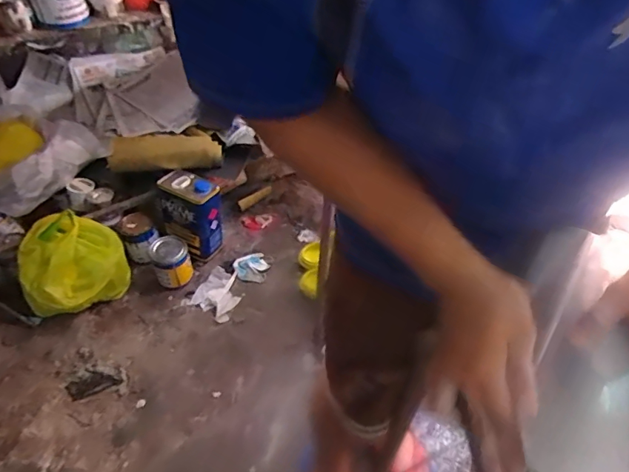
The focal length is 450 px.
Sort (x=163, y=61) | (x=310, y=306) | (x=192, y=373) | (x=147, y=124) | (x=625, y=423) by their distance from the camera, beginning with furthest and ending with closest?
(x=163, y=61), (x=147, y=124), (x=310, y=306), (x=192, y=373), (x=625, y=423)

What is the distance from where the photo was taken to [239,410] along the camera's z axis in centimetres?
117.6

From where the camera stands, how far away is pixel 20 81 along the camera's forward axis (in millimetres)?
1577

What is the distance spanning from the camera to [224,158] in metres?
1.515

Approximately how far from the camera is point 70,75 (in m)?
1.690

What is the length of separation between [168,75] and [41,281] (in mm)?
818

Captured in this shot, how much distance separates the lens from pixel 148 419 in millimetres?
1162

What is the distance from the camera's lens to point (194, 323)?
52.56 inches

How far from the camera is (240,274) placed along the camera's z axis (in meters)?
1.458

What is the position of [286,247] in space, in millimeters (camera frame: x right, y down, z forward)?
(-90, 35, 1564)

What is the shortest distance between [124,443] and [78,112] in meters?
1.051

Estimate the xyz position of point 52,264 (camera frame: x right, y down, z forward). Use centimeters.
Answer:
(-69.0, 7.1, 128.0)

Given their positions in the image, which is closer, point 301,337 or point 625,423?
point 625,423

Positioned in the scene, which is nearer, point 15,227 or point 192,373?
point 192,373

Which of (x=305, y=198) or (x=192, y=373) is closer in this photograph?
(x=192, y=373)

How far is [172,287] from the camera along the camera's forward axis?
1.419 metres

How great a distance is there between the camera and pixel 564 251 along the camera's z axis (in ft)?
1.406

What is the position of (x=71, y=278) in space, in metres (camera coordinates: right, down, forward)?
(-0.651, 0.110, 1.302)

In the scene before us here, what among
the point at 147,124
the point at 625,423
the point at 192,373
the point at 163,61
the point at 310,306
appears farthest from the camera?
the point at 163,61

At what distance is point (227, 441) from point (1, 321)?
0.721 metres

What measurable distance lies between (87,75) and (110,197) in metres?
0.533

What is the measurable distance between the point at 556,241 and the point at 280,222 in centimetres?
126.5

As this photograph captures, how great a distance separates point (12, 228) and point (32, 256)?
0.174 metres
